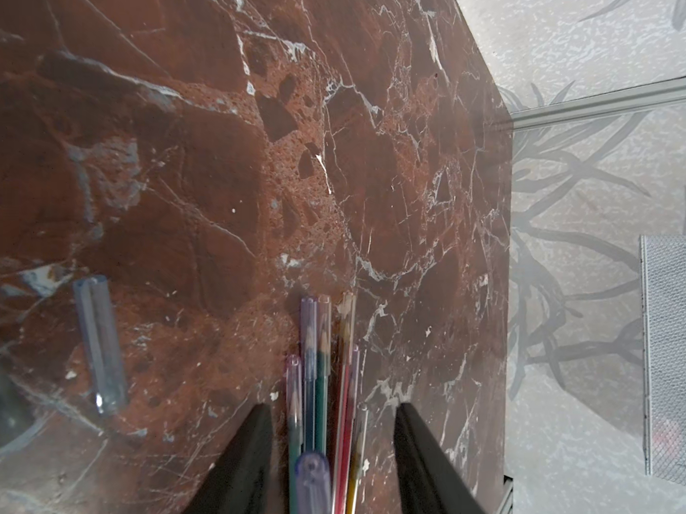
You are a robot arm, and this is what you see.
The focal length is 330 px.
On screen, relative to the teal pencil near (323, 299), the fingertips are lower.
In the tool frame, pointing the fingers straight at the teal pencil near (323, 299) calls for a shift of 0.006 m left and 0.046 m down.
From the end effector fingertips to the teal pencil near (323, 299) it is 0.120 m.
